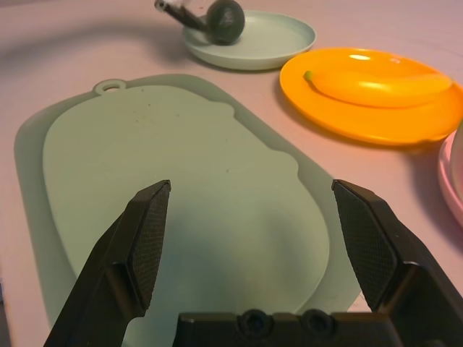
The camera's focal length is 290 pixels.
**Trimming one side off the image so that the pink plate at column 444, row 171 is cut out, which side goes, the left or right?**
right

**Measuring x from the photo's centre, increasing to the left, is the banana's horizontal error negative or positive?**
negative

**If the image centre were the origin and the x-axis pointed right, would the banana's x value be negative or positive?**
positive

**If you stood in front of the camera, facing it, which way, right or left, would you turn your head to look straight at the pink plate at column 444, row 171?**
left

